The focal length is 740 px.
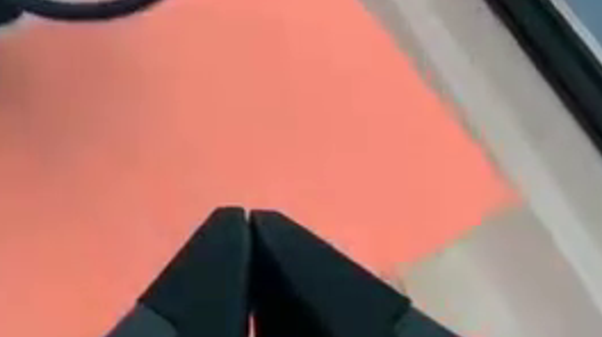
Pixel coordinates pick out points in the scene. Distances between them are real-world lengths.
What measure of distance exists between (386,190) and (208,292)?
1.078ft

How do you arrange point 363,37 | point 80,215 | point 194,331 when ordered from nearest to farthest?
point 194,331, point 80,215, point 363,37

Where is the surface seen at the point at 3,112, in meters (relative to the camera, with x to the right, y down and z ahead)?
(-0.165, -0.031, 0.392)

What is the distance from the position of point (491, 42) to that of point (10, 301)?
0.999 feet

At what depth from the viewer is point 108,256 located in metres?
0.37

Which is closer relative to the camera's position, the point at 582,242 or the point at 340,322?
the point at 340,322

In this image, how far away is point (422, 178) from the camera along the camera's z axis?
40.6 centimetres

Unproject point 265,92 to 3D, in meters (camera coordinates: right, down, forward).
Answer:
(-0.021, -0.043, 0.417)

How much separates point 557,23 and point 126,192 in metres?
0.26

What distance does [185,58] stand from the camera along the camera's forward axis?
16.56 inches

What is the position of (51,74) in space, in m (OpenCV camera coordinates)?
(-0.142, -0.054, 0.406)

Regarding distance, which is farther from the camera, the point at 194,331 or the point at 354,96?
the point at 354,96

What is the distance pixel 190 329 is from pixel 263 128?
0.34 meters

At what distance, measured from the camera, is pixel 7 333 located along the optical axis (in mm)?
344

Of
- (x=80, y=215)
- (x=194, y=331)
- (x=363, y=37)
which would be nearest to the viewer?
(x=194, y=331)

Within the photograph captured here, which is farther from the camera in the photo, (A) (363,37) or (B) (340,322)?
(A) (363,37)

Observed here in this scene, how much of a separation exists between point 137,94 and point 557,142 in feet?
0.76

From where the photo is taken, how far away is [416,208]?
1.309ft

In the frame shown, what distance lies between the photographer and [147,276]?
1.197 ft

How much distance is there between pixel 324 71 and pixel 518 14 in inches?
4.70

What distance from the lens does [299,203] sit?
39.2 centimetres

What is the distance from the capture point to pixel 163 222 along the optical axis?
0.38 meters

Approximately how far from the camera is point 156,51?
42.0 centimetres
